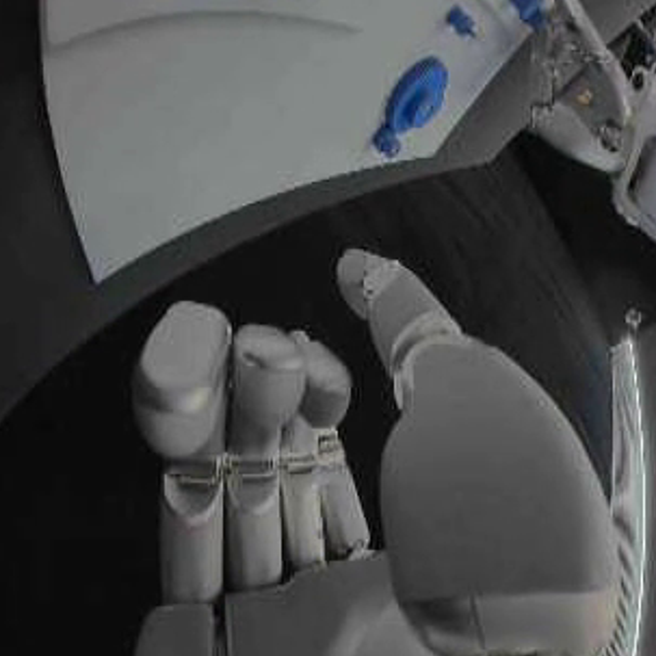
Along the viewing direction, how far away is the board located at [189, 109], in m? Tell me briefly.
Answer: Roughly 0.115 m.
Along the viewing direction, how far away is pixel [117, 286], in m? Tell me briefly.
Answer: Roughly 0.170 m.
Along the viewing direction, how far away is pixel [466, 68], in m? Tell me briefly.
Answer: Roughly 0.227 m.
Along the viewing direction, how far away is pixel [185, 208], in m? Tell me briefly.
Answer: Roughly 0.162 m.
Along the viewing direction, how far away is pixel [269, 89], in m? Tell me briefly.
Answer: Roughly 0.138 m.
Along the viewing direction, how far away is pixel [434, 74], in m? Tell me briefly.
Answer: Roughly 0.191 m.
